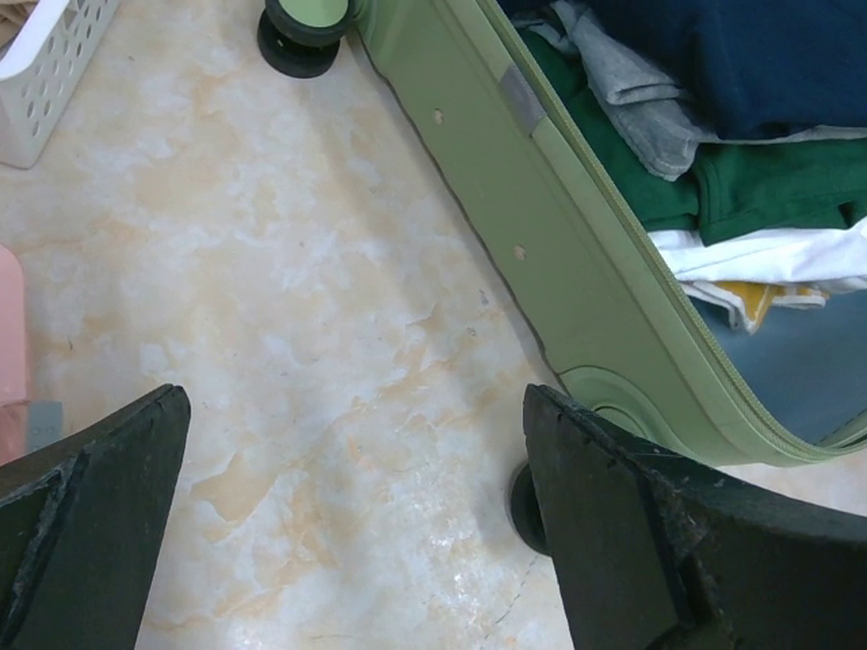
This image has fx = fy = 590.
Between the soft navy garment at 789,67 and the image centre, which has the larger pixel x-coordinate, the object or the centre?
The object
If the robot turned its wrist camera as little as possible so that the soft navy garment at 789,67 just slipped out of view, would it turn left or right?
Left
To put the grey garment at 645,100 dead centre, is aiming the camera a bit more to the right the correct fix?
Yes
